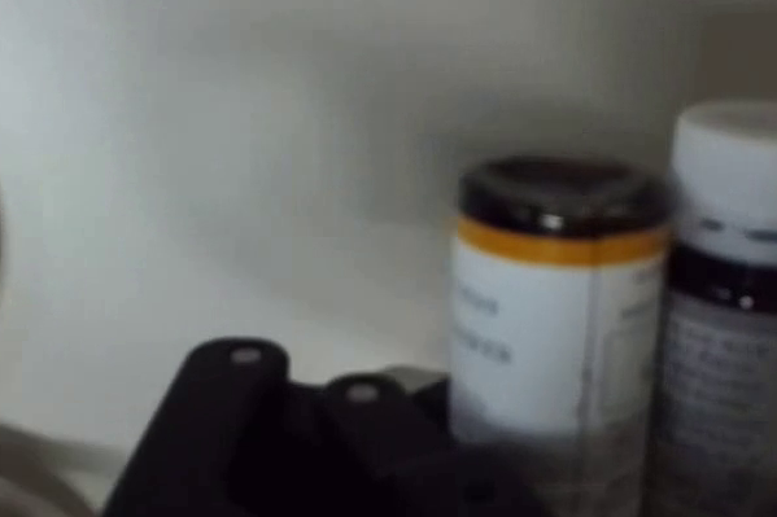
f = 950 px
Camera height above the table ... 20.7 centimeters
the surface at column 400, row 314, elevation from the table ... 0.0 centimeters
